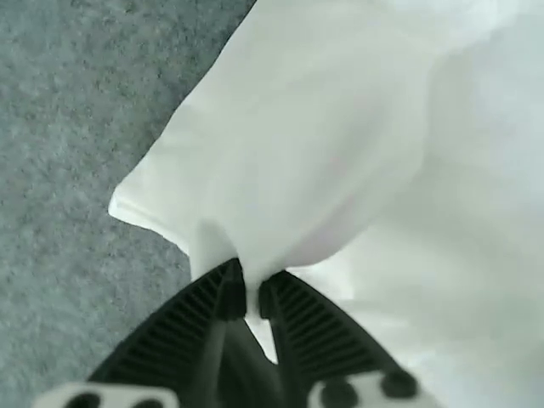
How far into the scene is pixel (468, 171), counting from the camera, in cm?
16.5 cm.
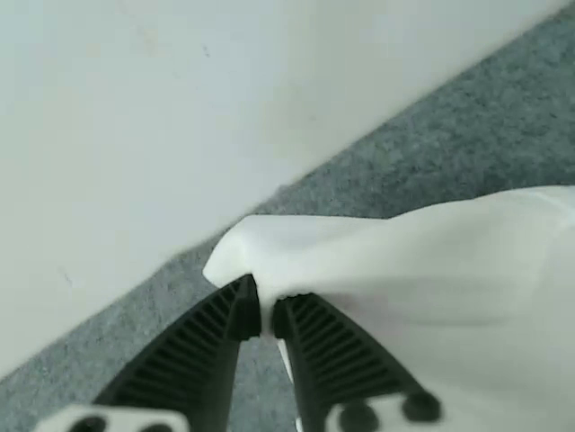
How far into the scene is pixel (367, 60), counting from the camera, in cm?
26.2 cm.
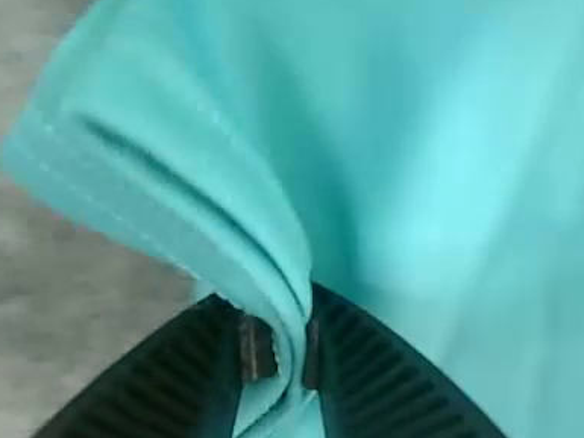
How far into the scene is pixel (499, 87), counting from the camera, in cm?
11.5 cm.
